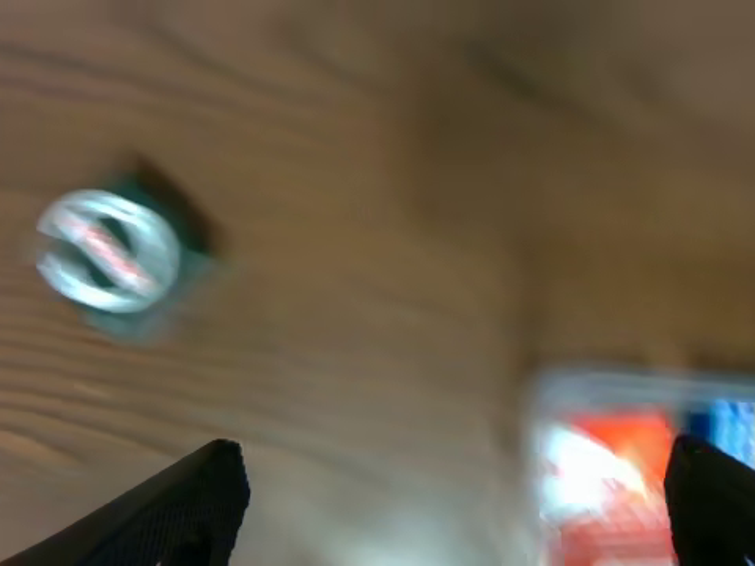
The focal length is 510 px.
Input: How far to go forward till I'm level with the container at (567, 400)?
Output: 15.8 cm
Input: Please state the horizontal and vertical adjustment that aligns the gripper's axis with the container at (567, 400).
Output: 7.0 cm to the right / 11.2 cm down
